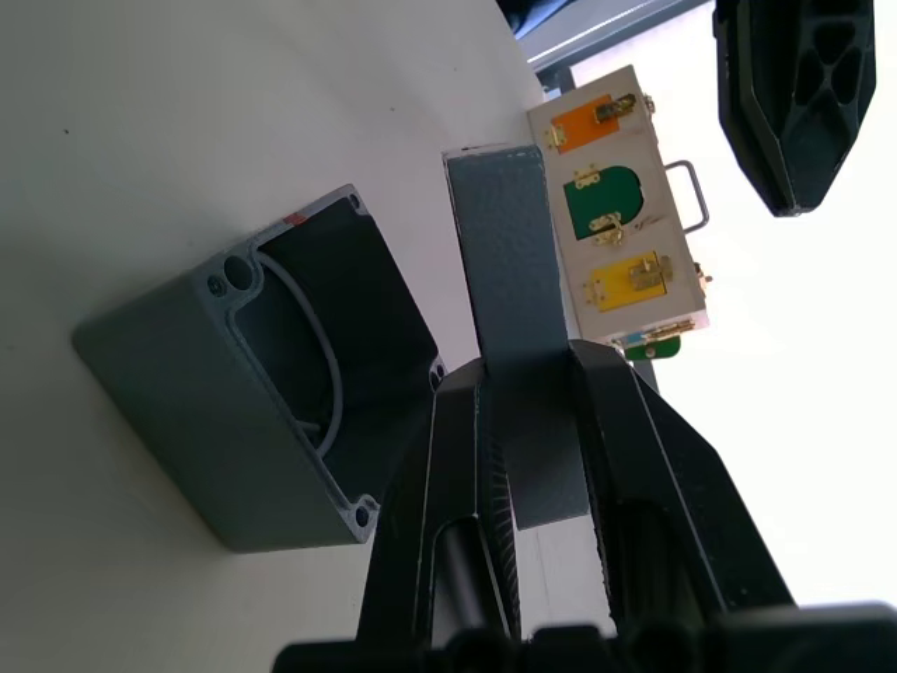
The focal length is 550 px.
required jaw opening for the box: 8.3 cm
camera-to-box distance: 10.8 cm
